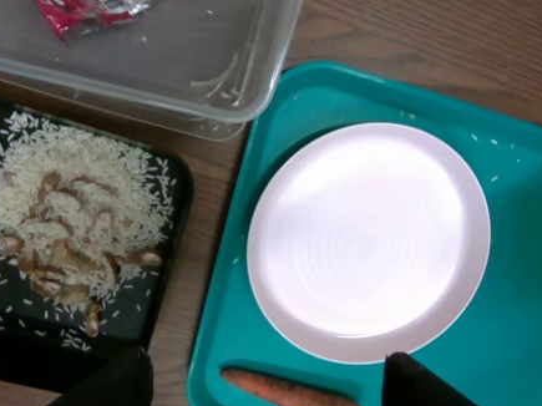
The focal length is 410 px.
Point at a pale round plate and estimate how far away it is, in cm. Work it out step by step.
Pixel: (369, 232)
Opposite edges: (280, 331), (457, 154)
Size in the image = sqrt((457 - 280)^2 + (331 - 154)^2) = 250 px
Physical size: about 18.6 cm
Distance = focal length * physical size / size in the image = 410 * 18.6 / 250 = 30.5 cm
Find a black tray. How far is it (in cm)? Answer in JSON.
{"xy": [11, 355], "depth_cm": 31.0}
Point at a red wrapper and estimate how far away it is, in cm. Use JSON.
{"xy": [72, 24], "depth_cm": 22.0}
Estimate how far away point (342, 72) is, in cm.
28.2
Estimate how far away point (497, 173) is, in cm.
31.9
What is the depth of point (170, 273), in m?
0.31
